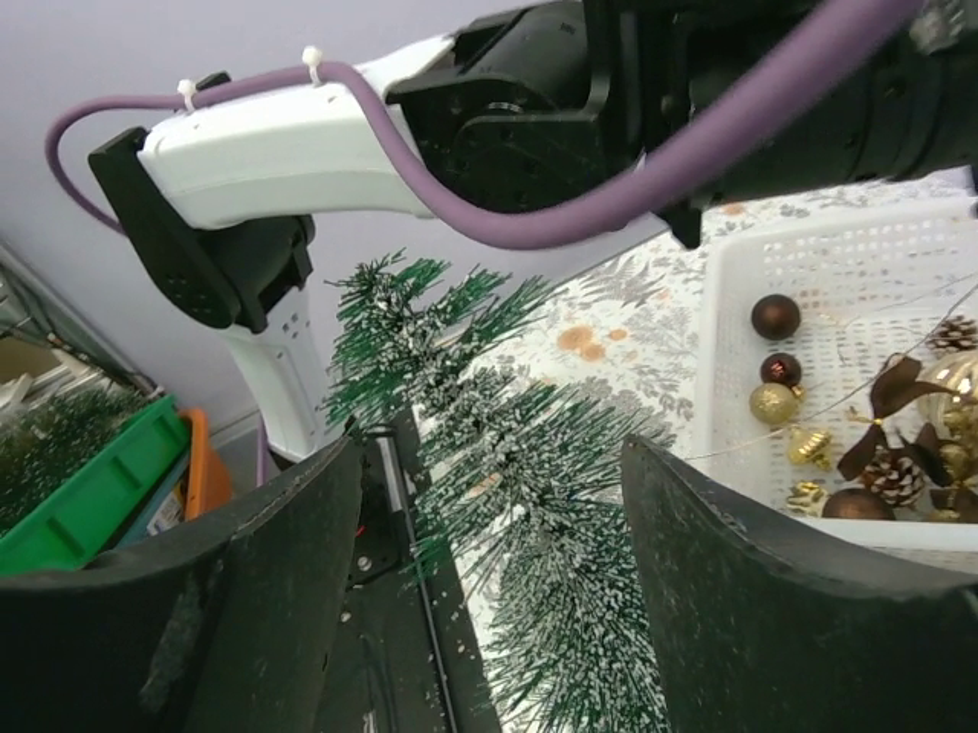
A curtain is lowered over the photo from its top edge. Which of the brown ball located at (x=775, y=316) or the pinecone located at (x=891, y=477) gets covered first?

the brown ball

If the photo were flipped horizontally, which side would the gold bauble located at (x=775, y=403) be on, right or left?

left

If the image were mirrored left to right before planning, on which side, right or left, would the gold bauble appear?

left

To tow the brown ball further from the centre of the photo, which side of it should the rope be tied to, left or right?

right

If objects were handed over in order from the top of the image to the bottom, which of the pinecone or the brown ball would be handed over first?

the brown ball

